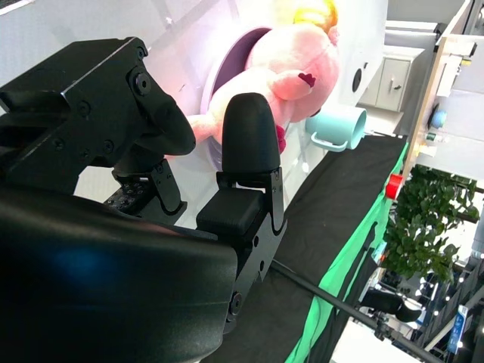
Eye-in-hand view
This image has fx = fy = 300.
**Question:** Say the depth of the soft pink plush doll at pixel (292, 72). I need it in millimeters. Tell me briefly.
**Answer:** The camera is 271 millimetres from the soft pink plush doll at pixel (292, 72).

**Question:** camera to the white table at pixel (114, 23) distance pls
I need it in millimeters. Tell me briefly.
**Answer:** The depth is 232 millimetres.

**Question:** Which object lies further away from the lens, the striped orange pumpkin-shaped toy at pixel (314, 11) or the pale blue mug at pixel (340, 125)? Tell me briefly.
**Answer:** Looks like the pale blue mug.

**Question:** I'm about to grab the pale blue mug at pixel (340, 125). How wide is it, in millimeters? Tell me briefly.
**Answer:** Around 110 millimetres across.

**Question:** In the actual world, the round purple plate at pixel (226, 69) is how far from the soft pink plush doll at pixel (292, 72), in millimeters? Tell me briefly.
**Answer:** Straight line: 101 millimetres.

